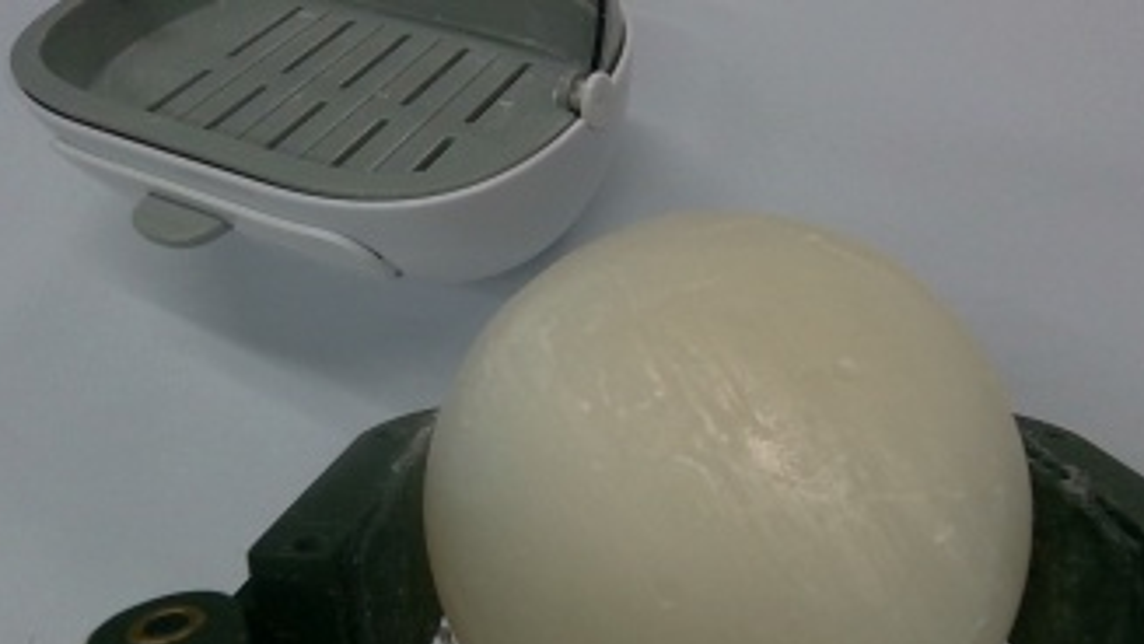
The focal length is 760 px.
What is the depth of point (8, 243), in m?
0.216
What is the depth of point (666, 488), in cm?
6.3
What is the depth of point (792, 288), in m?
0.069
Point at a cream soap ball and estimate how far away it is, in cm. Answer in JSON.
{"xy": [729, 498], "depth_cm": 6.3}
